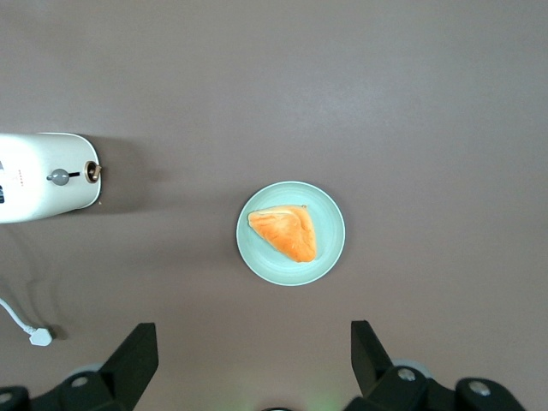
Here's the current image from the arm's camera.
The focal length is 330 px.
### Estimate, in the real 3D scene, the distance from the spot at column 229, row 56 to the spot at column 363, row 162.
30.4 cm

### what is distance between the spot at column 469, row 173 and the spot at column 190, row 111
52.4 cm

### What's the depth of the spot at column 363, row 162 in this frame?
60.5 cm

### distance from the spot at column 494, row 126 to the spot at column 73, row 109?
76.7 cm

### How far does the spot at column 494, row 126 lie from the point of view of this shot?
59.1 cm

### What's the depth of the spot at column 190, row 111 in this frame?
59.5 cm

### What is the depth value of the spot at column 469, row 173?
60.6 cm

